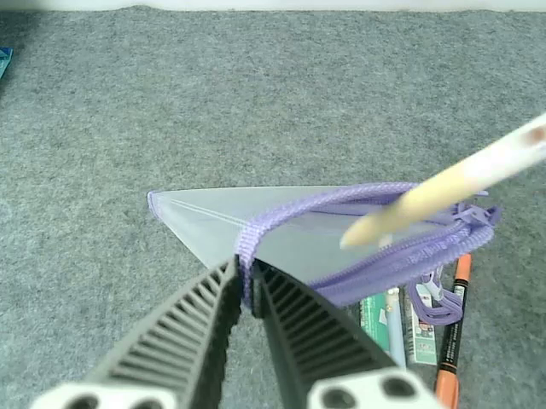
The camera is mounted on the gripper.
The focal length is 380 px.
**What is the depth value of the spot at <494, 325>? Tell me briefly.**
The depth is 308 millimeters.

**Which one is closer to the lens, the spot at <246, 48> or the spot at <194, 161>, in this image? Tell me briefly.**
I'd say the spot at <194, 161>.

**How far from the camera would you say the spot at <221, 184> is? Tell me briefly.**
It's 351 millimeters away.

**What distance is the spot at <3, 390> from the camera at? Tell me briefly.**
It's 265 millimeters away.

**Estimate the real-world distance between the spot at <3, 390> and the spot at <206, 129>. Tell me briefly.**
Roughly 263 millimeters.

